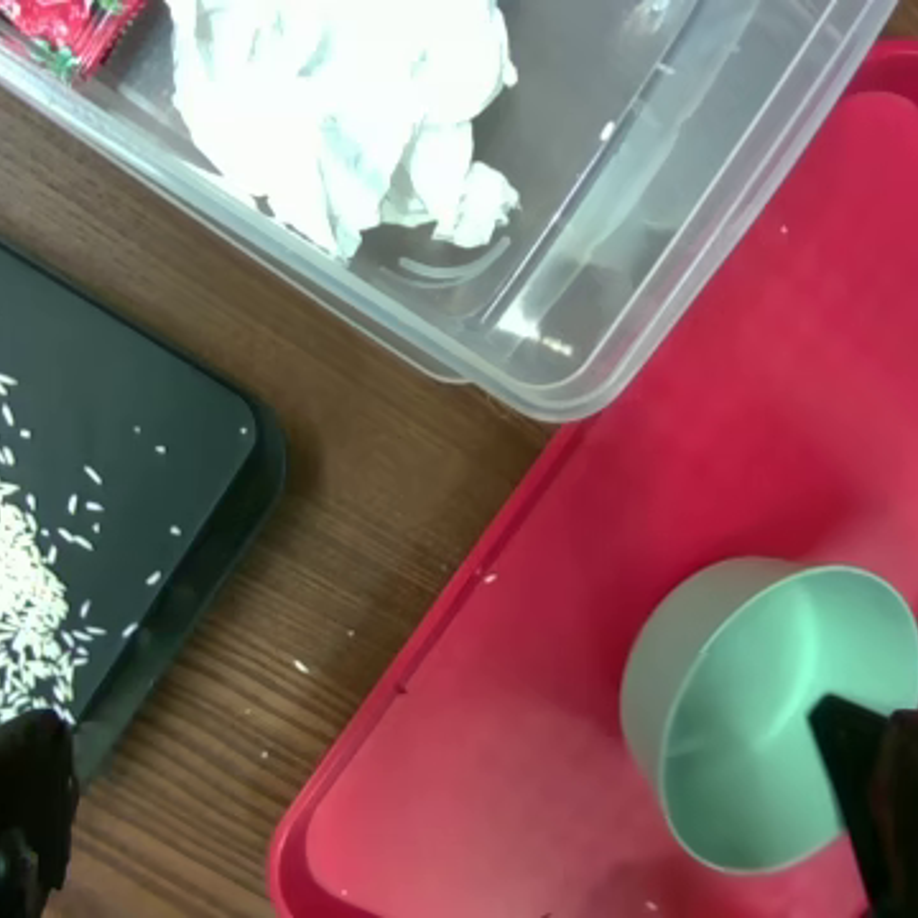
Prompt: Want the small pale green bowl @ (776, 633) farther from the image centre? Push it from which side, right or left?
Response: left

Prompt: Would a gripper entering from the right border of the photo reach the small pale green bowl @ (776, 633) sooner than one entering from the left border?
Response: yes

